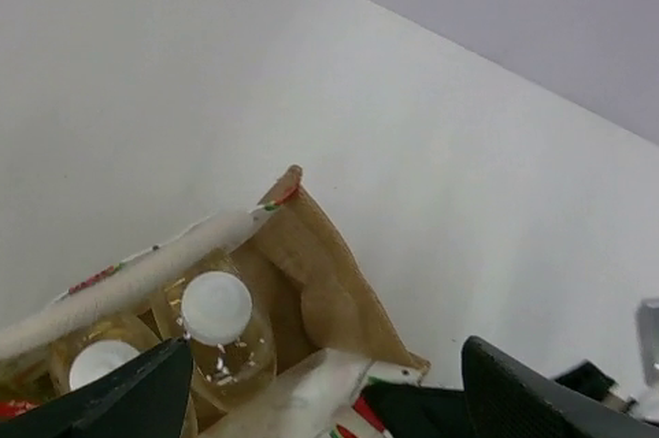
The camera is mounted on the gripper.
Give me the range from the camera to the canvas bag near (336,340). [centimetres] I'd estimate 32.8 cm.
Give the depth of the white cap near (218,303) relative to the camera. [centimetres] I'd estimate 22.9 cm.
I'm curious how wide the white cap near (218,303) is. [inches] It's about 1.2 in across.
